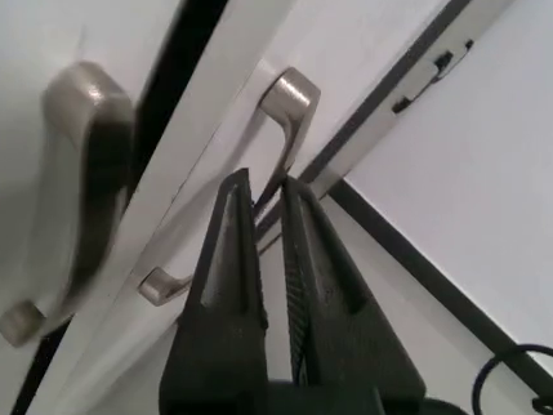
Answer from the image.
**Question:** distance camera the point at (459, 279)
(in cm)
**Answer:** approximately 135 cm

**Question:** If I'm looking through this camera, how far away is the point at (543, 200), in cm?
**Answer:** approximately 116 cm

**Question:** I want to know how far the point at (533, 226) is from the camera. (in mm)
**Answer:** approximately 1196 mm

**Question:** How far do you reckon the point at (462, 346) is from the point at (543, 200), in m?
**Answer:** approximately 0.47 m

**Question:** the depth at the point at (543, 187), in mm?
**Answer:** approximately 1151 mm

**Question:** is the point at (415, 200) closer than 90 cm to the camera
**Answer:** no

